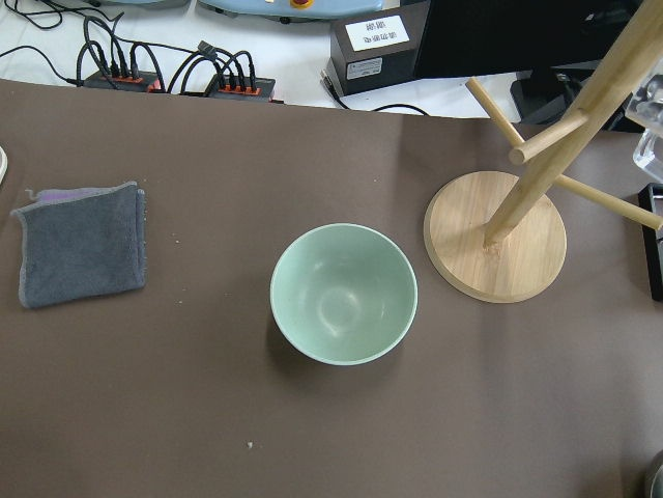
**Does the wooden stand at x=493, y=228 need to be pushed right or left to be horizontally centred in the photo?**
Left.

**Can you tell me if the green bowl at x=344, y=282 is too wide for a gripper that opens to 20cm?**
No.

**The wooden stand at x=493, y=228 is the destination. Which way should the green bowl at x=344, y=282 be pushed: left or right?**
Right.

